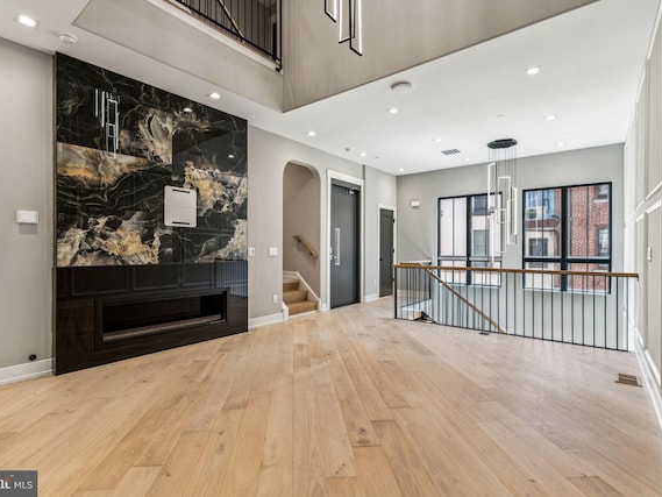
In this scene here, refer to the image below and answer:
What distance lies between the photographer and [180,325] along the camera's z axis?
14.3 feet

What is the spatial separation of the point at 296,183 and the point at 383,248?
286 centimetres

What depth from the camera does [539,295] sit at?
725 cm

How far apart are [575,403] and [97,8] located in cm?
522

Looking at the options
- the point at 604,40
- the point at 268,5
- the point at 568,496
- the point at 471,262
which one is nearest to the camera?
the point at 568,496

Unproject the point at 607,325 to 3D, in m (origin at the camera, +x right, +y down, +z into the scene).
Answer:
(5.22, 1.45, 6.49)

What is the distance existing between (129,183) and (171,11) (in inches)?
73.4

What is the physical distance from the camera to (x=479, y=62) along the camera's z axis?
3469 mm

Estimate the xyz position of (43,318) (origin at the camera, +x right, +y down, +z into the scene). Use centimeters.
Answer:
(-281, 68, 333)

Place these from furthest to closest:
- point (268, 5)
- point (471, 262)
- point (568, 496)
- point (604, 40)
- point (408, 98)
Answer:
point (471, 262) → point (268, 5) → point (408, 98) → point (604, 40) → point (568, 496)

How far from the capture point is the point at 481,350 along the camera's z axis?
4064 millimetres

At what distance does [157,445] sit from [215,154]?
12.1 ft

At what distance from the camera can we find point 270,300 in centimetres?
562

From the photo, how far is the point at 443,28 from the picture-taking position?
335cm

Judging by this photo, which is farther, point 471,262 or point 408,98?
point 471,262

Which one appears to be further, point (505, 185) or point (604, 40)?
point (505, 185)

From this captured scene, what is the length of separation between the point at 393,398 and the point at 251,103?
3891 millimetres

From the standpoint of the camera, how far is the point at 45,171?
3.34m

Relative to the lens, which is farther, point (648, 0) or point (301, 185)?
point (301, 185)

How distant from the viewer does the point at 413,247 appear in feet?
29.1

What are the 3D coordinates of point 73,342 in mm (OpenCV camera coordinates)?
(-2576, 944, 3414)

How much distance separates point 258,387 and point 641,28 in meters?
4.54

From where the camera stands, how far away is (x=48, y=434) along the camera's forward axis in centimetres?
223
